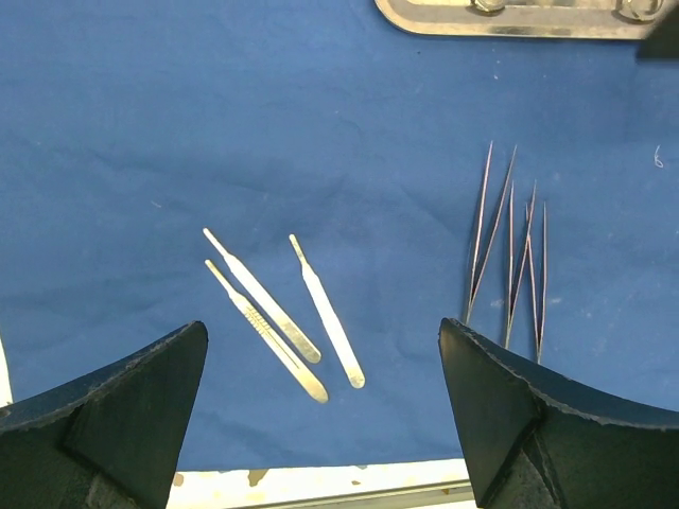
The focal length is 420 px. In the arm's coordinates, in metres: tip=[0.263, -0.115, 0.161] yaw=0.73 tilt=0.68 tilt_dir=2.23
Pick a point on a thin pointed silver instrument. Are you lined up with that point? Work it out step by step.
Thin pointed silver instrument: at (329, 317)
Spot straight below the gripper: (319, 257)
Offset right in the image ~ 0.006 m
Offset up in the image ~ -0.044 m
Image right, in the arm's axes = (cos(yaw), sin(yaw)) = (cos(0.73), sin(0.73)) = (0.745, 0.667)
Image up, in the arm's axes = (-sin(yaw), cos(yaw)) = (-0.667, 0.745)
Move = offset right * image right + offset up * image up = 0.006 * (0.745, 0.667) + (-0.044) * (-0.667, 0.745) = (0.034, -0.029) m
Goal = tip + move = (0.263, -0.115) + (0.034, -0.029) = (0.297, -0.144) m
Distance to move = sqrt(0.034**2 + (-0.029)**2) = 0.045 m
Lined up (within 0.02 m)? 0.045 >= 0.02, so no
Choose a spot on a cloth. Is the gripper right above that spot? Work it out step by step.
Cloth: at (256, 121)
Spot straight below the gripper: (319, 257)
Offset right in the image ~ -0.041 m
Offset up in the image ~ 0.092 m
Image right, in the arm's axes = (cos(yaw), sin(yaw)) = (cos(0.73), sin(0.73)) = (0.745, 0.667)
Image up, in the arm's axes = (-sin(yaw), cos(yaw)) = (-0.667, 0.745)
Move = offset right * image right + offset up * image up = -0.041 * (0.745, 0.667) + 0.092 * (-0.667, 0.745) = (-0.092, 0.041) m
Goal = tip + move = (0.263, -0.115) + (-0.092, 0.041) = (0.171, -0.074) m
Distance to move = sqrt((-0.092)**2 + 0.041**2) = 0.101 m
Lined up (within 0.02 m)? 0.101 >= 0.02, so no
